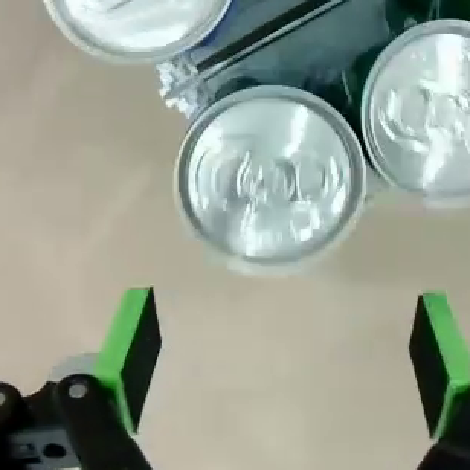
> Quick check: width of the green can at (272, 174), in centimeters? No need to be exact. Return JSON.
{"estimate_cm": 5}
> What distance separates the green can at (272, 174) from the camera, in centimeters? No need to be exact. Return JSON.
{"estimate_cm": 15}
